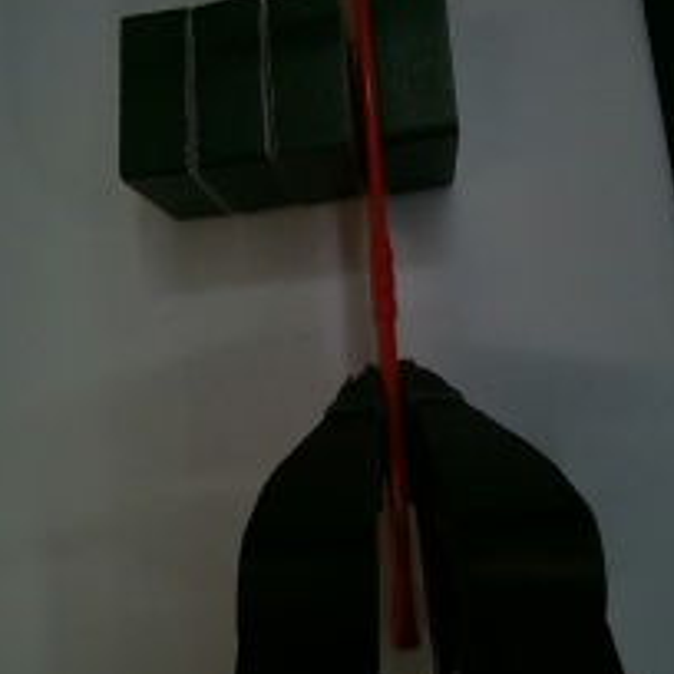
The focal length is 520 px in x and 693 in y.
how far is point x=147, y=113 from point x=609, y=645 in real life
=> approximately 14.1 centimetres
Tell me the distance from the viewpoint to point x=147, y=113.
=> approximately 14.5 centimetres
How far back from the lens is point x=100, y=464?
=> approximately 18.0 centimetres
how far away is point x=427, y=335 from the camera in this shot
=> approximately 16.3 centimetres
